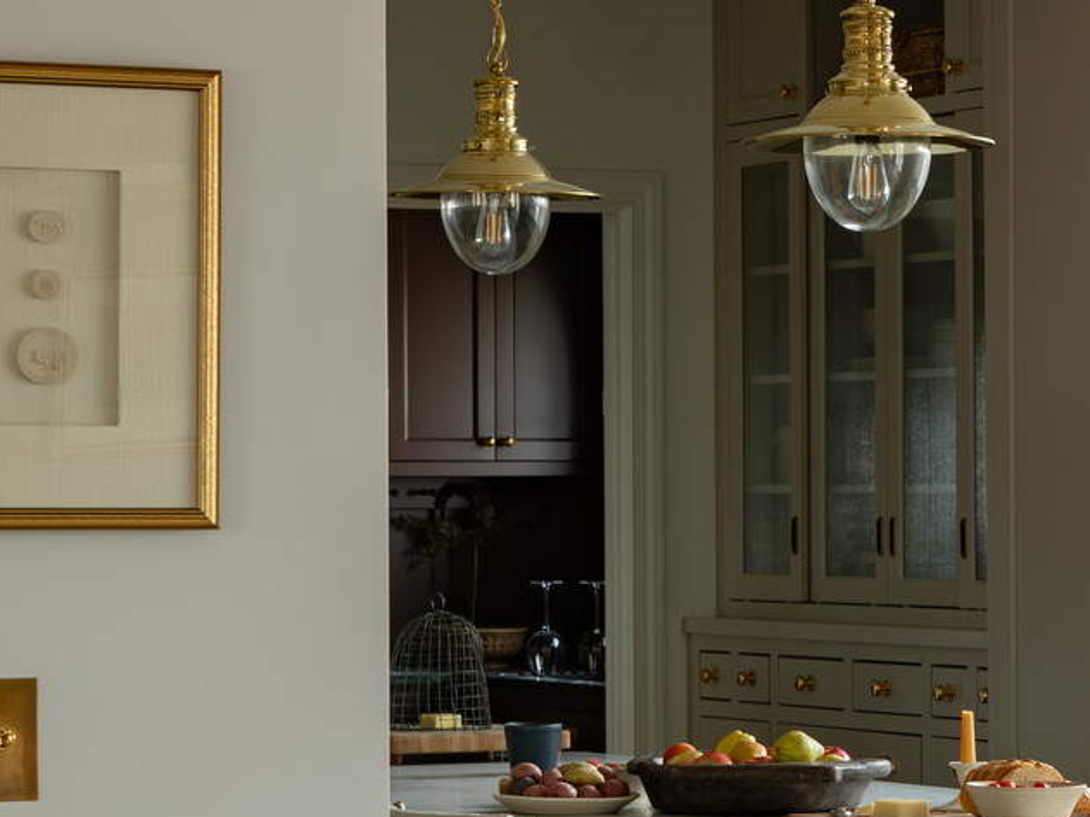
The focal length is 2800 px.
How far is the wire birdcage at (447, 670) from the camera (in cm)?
800.0
